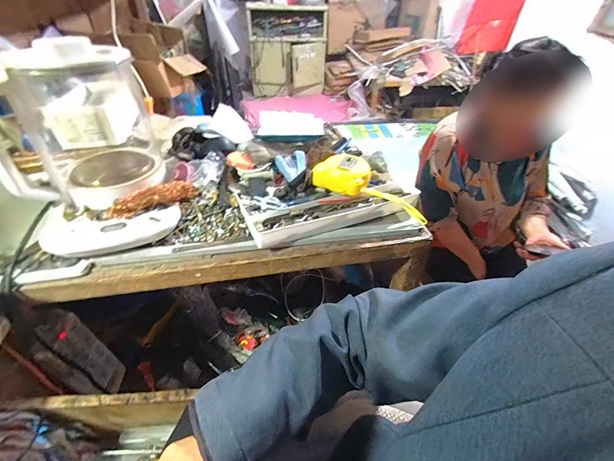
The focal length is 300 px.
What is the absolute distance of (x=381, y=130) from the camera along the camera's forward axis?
2021 millimetres

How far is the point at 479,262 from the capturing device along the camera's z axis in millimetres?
1102

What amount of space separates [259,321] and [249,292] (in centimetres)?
7.5

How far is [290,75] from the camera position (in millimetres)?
2481

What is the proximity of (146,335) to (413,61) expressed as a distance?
2190mm

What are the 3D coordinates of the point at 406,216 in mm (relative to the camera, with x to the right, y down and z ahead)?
(153, -21, 467)

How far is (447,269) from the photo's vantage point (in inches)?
44.50

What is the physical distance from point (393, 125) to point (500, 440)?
204.9 cm

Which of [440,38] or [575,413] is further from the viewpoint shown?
[440,38]

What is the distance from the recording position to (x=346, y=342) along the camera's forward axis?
337mm

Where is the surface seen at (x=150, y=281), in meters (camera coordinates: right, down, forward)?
(-0.208, 0.068, 0.403)

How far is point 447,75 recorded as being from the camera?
198.2 cm

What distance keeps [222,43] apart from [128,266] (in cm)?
207.4

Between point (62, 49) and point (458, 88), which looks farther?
point (458, 88)

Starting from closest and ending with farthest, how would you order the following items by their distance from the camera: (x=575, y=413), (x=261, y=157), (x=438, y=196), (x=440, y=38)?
(x=575, y=413)
(x=261, y=157)
(x=438, y=196)
(x=440, y=38)

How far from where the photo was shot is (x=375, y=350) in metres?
0.29

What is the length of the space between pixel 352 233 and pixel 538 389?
0.30m

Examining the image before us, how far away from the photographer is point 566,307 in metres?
0.18

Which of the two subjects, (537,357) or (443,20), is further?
(443,20)

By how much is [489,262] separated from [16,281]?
1261 millimetres

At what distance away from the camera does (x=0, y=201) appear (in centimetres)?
38.6

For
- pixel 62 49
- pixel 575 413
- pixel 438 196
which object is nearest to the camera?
pixel 575 413

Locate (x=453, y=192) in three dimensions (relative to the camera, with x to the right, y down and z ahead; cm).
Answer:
(48.3, -12.6, 99.9)
